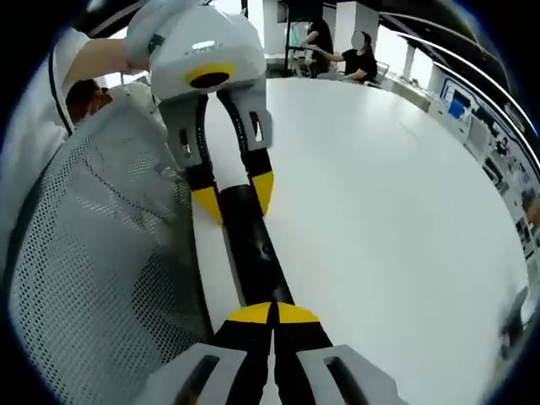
> distance camera the remote located at [253, 249]
0.151 meters
> distance camera the spot at [284, 203]
0.198 meters
> distance camera the spot at [202, 230]
0.177 meters
> distance camera the spot at [361, 147]
0.272 meters
> distance camera the spot at [310, 84]
0.524 meters
> distance camera the spot at [383, 215]
0.190 meters
> At what distance from the camera does the spot at [321, 144] appear?
0.269 meters
> please estimate depth for the spot at [316, 326]
0.072 meters
